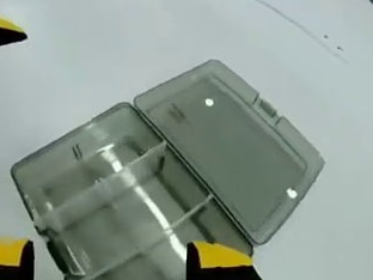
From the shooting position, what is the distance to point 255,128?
239mm

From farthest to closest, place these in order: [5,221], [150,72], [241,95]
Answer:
[150,72], [241,95], [5,221]

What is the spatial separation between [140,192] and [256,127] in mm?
124

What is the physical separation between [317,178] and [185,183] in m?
0.155

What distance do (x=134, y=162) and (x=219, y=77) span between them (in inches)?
5.58

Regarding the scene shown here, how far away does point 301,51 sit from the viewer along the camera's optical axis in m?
0.364

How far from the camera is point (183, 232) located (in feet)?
0.673

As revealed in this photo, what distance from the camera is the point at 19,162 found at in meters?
0.166

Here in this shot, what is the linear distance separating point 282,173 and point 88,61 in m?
0.259

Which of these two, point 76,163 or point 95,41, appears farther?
point 95,41

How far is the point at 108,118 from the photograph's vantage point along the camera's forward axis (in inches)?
8.02

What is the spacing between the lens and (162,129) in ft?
0.715

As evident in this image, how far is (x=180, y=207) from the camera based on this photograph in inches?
8.50

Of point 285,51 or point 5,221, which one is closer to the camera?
point 5,221

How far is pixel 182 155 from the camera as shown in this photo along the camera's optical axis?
0.642ft

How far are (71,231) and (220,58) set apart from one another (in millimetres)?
269

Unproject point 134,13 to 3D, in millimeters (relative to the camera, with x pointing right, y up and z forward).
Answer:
(-72, 200, 360)

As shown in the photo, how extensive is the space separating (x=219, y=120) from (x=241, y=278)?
0.170 m

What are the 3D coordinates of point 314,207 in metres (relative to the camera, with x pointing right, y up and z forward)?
(0.138, -0.068, 0.235)

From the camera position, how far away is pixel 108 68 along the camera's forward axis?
0.952 feet

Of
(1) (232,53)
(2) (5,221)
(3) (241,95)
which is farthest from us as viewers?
(1) (232,53)

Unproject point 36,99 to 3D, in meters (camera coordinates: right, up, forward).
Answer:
(-0.172, 0.047, 0.254)

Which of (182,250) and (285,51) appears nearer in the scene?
(182,250)
